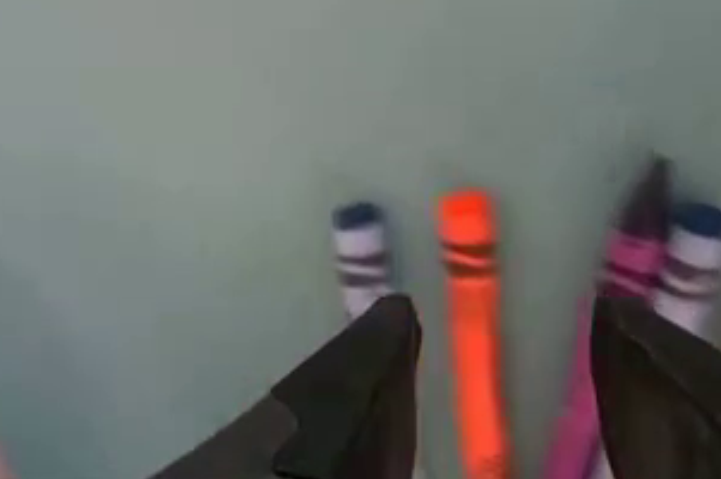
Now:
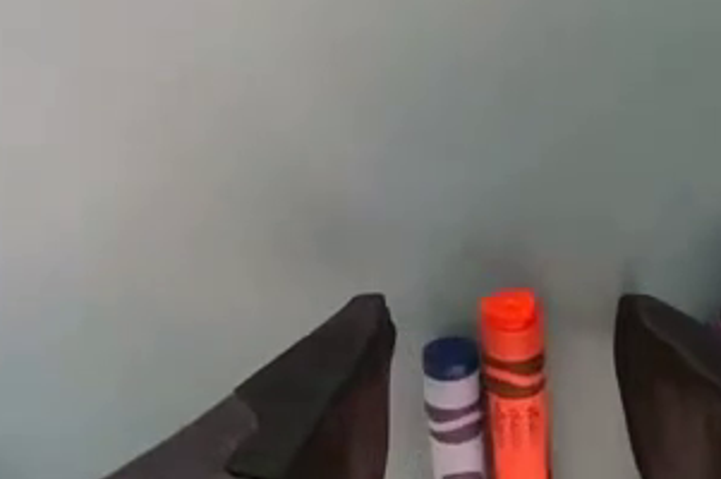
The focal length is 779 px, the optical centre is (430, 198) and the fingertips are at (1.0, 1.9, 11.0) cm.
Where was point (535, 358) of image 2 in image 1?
[485, 244]
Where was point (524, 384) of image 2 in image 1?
[475, 265]
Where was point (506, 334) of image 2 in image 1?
[459, 222]
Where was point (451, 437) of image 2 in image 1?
[363, 280]
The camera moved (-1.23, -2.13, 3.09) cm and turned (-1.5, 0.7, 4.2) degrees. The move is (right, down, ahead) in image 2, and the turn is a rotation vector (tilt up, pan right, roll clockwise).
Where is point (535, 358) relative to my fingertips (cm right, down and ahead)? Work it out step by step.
Same point in image 1: (485, 244)
Lens distortion: small
Corrected for the turn = (485, 244) rotated by (1.5, -0.7, -4.2) degrees = (478, 220)
Disparity in y = 220 - 358 = -138 px
Pixels from centre = 220 - 198 = 22 px
Depth = (focal length * move down - pixels from centre * move ahead) / disparity = (779 * (-2.13) - 22 * 3.09) / (-138) = (-1659.27 - 67.98) / (-138) = -1727.25 / (-138) = 12.5 cm
Right of the camera = (x - centre x) * depth / focal length = (535 - 430) * 12.5 / 779 = 1.7 cm
Down from the camera = (y - centre y) * depth / focal length = (358 - 198) * 12.5 / 779 = 2.6 cm
Offset = (right, down, depth) - fingertips = (1.7, 2.6, 12.5) - (1.0, 1.9, 11.0) = (0.7, 0.7, 1.5) cm
Between the fingers? maybe
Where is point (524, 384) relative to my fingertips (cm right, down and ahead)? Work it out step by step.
Same point in image 1: (475, 265)
Lens distortion: small
Corrected for the turn = (475, 265) rotated by (1.5, -0.7, -4.2) degrees = (469, 241)
Disparity in y = 241 - 384 = -143 px
Pixels from centre = 241 - 198 = 43 px
Depth = (focal length * move down - pixels from centre * move ahead) / disparity = (779 * (-2.13) - 43 * 3.09) / (-143) = (-1659.27 - 132.87) / (-143) = -1792.14 / (-143) = 12.5 cm
Right of the camera = (x - centre x) * depth / focal length = (524 - 430) * 12.5 / 779 = 1.5 cm
Down from the camera = (y - centre y) * depth / focal length = (384 - 198) * 12.5 / 779 = 3.0 cm
Offset = (right, down, depth) - fingertips = (1.5, 3.0, 12.5) - (1.0, 1.9, 11.0) = (0.5, 1.1, 1.5) cm
Between the fingers? maybe
